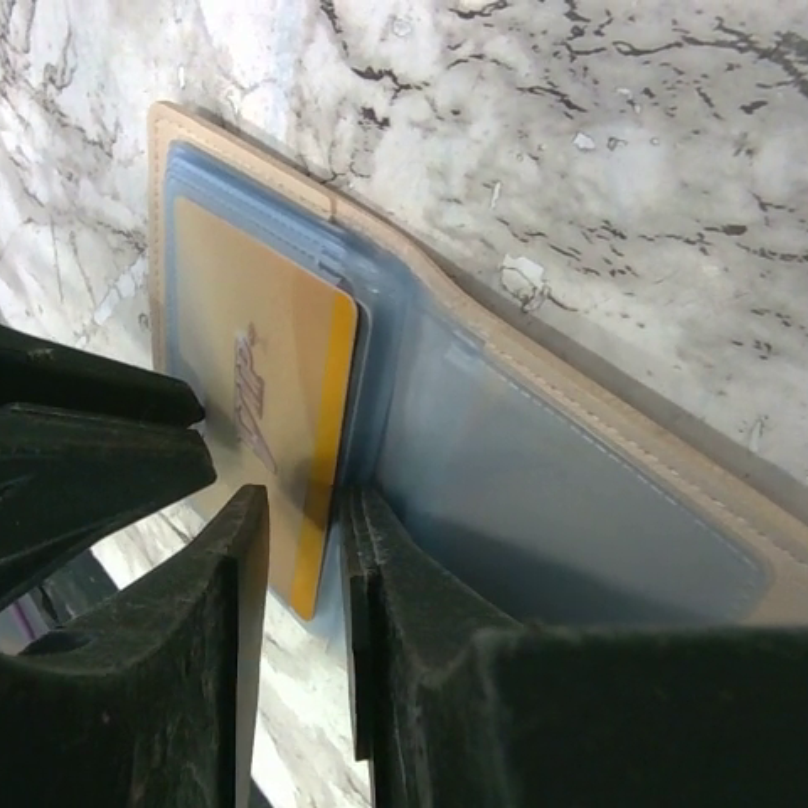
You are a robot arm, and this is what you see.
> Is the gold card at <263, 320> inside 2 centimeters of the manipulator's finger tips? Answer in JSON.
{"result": false}
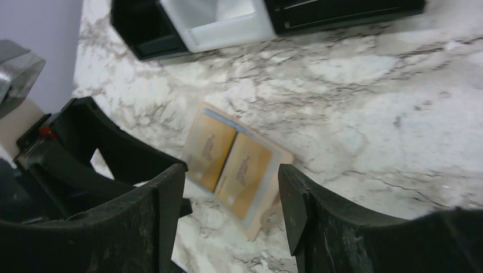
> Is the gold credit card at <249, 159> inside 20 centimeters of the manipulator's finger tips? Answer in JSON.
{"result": true}
